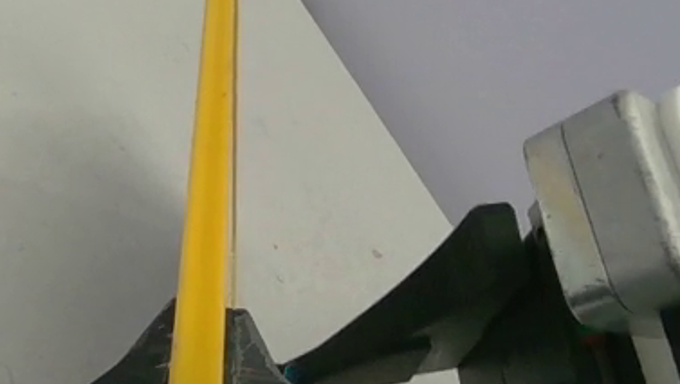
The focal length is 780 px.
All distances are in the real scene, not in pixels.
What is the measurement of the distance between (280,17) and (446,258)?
646 millimetres

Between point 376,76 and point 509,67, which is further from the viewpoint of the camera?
point 376,76

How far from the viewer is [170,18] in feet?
2.131

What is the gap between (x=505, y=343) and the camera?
0.766 ft

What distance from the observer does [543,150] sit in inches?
6.56

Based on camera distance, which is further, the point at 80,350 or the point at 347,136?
the point at 347,136

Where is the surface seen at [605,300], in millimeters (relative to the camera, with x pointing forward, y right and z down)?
(152, 49, 20)

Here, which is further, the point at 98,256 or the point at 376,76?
the point at 376,76

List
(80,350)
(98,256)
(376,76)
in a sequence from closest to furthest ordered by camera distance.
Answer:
(80,350) → (98,256) → (376,76)

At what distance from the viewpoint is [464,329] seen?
239 millimetres

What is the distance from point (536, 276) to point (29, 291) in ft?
0.846

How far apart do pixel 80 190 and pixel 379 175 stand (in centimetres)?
38.1

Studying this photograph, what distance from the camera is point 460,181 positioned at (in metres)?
0.862

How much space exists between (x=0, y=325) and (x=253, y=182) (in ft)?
0.889

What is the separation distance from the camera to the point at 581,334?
0.657ft

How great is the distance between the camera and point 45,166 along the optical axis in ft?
1.410

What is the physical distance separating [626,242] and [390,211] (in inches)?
22.98

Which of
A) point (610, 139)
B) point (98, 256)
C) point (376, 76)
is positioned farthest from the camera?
point (376, 76)

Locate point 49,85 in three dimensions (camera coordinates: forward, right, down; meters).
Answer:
(0.477, -0.183, -0.067)

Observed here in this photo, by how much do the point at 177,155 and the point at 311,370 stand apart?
0.308 metres

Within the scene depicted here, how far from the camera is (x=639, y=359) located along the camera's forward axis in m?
0.194

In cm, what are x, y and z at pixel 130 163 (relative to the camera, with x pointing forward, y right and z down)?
(49.1, -13.5, -1.9)

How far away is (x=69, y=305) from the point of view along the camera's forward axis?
0.382m
